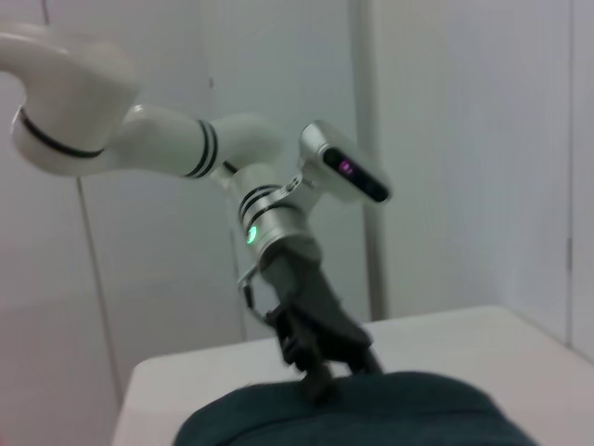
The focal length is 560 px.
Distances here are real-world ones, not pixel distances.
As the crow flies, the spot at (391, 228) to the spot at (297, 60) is 391 millimeters.
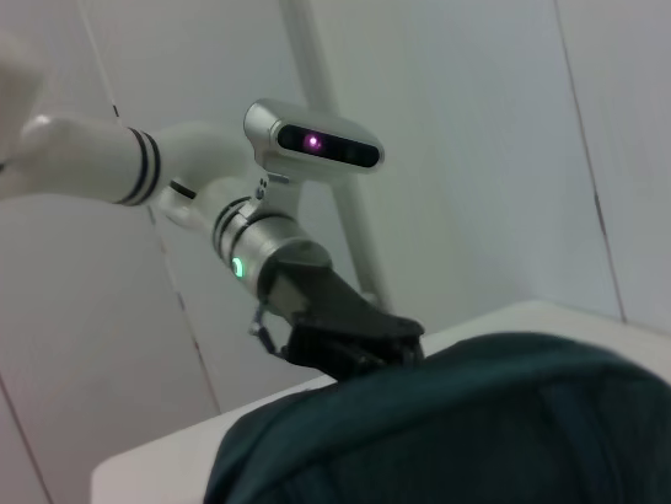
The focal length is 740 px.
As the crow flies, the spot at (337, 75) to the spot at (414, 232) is 281 millimeters.
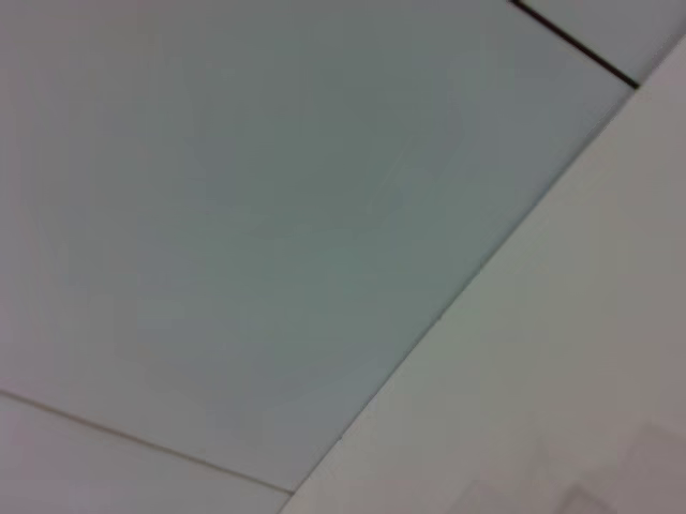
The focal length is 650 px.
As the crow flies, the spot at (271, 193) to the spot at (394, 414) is 183 millimeters.
